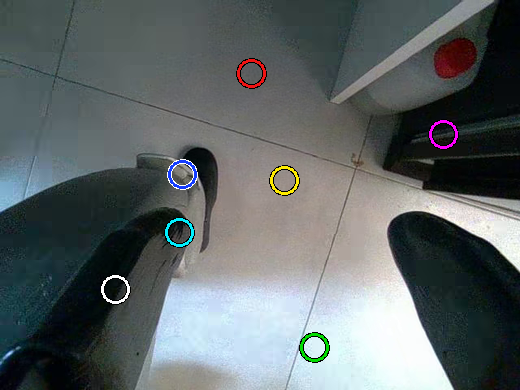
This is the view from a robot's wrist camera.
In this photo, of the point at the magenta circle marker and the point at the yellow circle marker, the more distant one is the point at the yellow circle marker.
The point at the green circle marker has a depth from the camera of 66 centimeters.
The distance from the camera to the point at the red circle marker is 57 centimeters.
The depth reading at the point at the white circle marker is 6 centimeters.
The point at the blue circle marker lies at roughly 26 centimeters from the camera.
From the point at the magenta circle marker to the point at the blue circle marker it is 38 centimeters.
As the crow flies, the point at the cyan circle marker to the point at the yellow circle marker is 51 centimeters.
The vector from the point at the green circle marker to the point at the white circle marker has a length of 68 centimeters.
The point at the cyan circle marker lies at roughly 10 centimeters from the camera.
